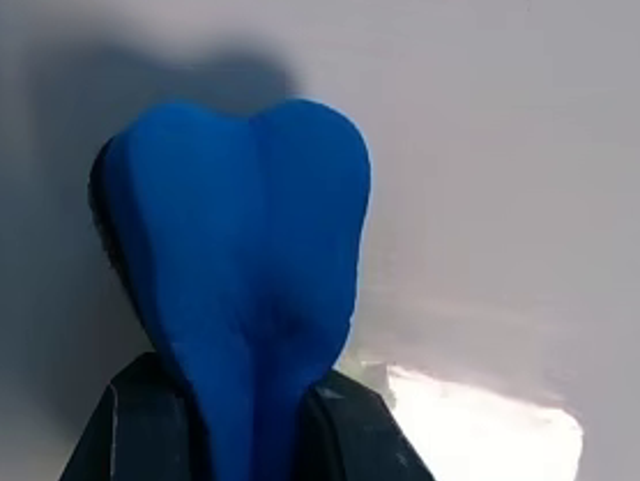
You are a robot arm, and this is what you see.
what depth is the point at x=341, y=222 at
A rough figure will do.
Measured from the camera, the point at x=341, y=222 is 0.12 m away.
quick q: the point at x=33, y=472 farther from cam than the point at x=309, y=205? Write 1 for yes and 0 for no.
1
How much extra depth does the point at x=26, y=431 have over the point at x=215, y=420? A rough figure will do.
With the point at x=215, y=420 set to zero depth, the point at x=26, y=431 sits at 0.04 m.
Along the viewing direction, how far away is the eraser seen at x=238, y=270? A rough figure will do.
From the look of it, the eraser seen at x=238, y=270 is 0.11 m from the camera.
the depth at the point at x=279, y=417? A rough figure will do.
Relative to the camera, the point at x=279, y=417 sits at a depth of 0.11 m.
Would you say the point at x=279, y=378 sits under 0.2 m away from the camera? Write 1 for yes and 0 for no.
1
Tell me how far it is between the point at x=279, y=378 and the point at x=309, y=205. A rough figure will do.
distance from the point at x=279, y=378 to the point at x=309, y=205 is roughly 0.02 m
